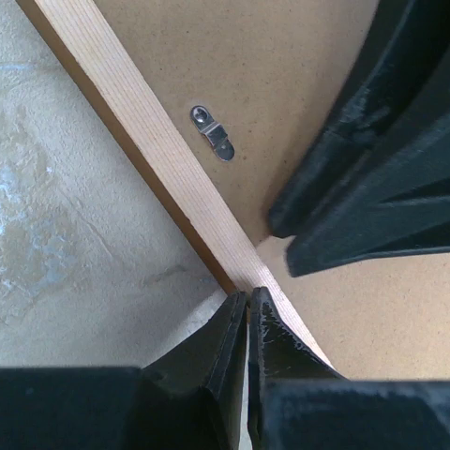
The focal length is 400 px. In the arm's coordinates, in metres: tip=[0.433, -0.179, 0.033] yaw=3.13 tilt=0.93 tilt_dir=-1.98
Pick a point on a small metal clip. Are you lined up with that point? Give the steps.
Small metal clip: at (208, 127)
Where the gripper would land if it went straight down: (230, 289)
Error right in the picture ~ -0.014 m
Error up in the picture ~ 0.063 m
Picture right, in the arm's axes = (cos(yaw), sin(yaw)) = (cos(3.13), sin(3.13)) = (-1.000, 0.012)
Picture up, in the arm's axes = (-sin(yaw), cos(yaw)) = (-0.012, -1.000)
Move = error right * picture right + error up * picture up = -0.014 * (-1.000, 0.012) + 0.063 * (-0.012, -1.000) = (0.013, -0.063) m
Goal = tip + move = (0.433, -0.179) + (0.013, -0.063) = (0.446, -0.242) m
Length of the move = sqrt(0.013**2 + (-0.063)**2) = 0.064 m
Lined up (within 0.02 m)? 0.064 >= 0.02, so no
